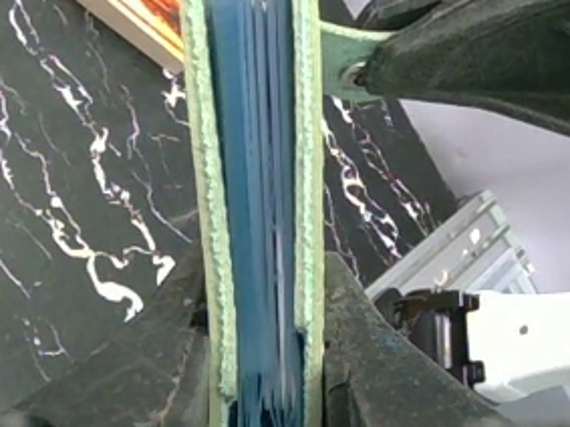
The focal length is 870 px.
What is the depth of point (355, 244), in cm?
75.0
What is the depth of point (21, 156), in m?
0.57
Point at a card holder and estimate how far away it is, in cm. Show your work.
Location: (246, 27)
Edge pixels: (201, 223), (320, 217)
Size in the image = sqrt((320 - 201)^2 + (223 - 217)^2) = 119 px
Physical size: about 1.5 cm
Distance = focal length * physical size / size in the image = 870 * 1.5 / 119 = 11.0 cm
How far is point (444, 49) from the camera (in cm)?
16.2
